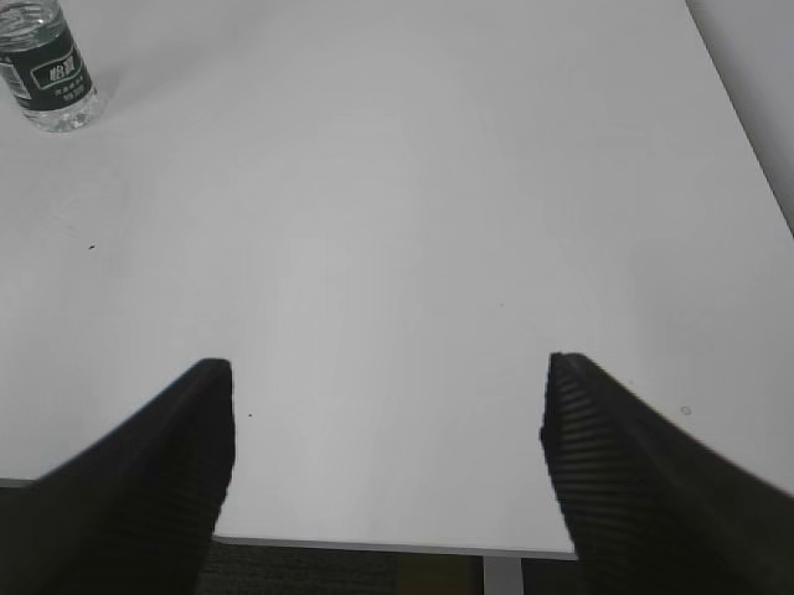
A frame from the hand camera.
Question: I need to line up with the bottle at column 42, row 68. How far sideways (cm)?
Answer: Best guess: 24 cm left.

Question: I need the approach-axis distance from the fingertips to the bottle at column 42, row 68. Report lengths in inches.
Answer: Approx. 14 in.

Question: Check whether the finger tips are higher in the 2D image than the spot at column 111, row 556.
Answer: Yes.

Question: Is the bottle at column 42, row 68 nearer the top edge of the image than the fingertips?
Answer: Yes.

